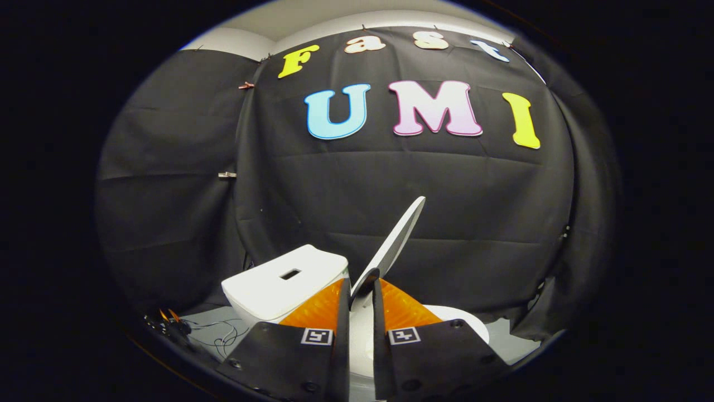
What's the camera's distance to point x=273, y=238?
97.8 cm

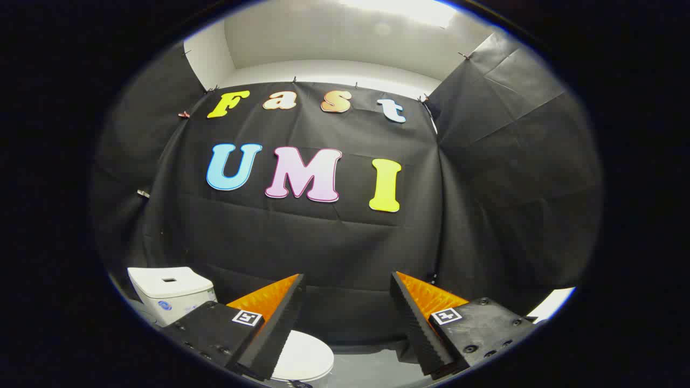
What's the camera's distance to the black cloth wall @ x=323, y=248?
70.7 cm

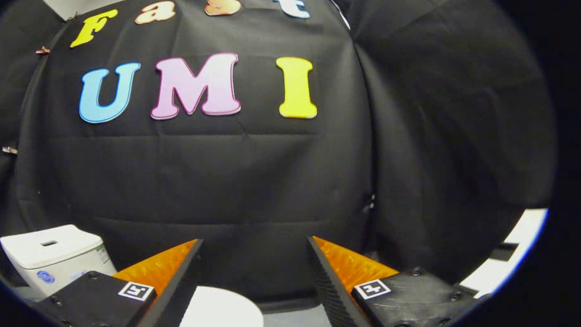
What's the camera's distance to point x=104, y=234?
53.6 cm

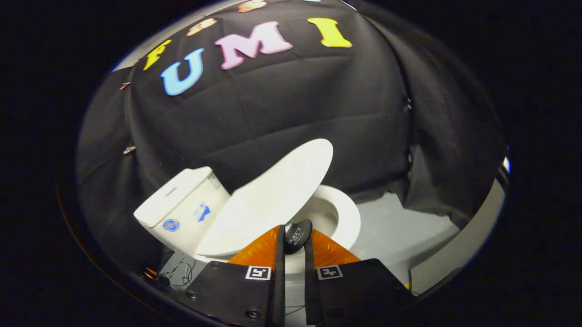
What's the camera's distance to the tank @ x=182, y=205?
36.4 cm

